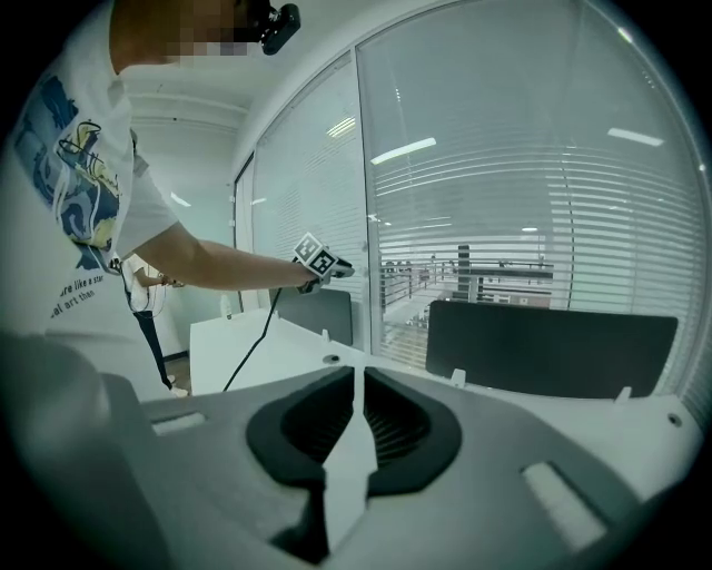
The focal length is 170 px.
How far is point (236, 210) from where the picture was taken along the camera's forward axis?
1.81 m

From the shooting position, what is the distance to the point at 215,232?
1877mm

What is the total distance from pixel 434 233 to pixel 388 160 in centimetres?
30.5

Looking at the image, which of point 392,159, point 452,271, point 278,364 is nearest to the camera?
point 452,271

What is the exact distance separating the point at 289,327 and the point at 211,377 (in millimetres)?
512

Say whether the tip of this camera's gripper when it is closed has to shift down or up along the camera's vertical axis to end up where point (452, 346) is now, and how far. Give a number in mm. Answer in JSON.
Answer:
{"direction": "down", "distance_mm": 121}

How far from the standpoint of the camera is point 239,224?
1.71 m

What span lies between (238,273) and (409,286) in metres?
0.47

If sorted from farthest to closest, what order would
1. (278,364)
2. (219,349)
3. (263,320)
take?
(263,320), (219,349), (278,364)

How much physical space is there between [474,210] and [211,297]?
2795mm

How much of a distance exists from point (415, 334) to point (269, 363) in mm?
561

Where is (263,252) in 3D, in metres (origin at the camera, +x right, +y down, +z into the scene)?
(-0.758, -0.256, 1.236)

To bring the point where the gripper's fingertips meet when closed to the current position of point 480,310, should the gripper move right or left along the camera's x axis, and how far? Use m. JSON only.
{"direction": "right", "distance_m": 0.313}

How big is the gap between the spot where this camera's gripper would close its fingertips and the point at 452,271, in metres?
0.43

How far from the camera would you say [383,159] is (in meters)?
0.51

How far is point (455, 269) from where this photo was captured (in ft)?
1.40

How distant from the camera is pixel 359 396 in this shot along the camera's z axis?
0.41 metres

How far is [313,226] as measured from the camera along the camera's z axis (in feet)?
2.57

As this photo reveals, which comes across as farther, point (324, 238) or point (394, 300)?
point (324, 238)

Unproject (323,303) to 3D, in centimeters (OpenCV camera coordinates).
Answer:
(-15.8, 8.8, 75.9)

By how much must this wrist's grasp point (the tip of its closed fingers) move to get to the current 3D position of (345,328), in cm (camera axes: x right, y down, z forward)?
(-4.4, 13.4, 58.1)

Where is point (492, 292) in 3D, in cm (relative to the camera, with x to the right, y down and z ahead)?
(34.9, 2.1, 36.9)

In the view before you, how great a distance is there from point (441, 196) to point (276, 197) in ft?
3.42

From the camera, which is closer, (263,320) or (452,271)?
(452,271)

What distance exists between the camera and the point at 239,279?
31.1 centimetres

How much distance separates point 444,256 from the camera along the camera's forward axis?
44.2 cm

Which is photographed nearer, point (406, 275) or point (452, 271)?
point (452, 271)
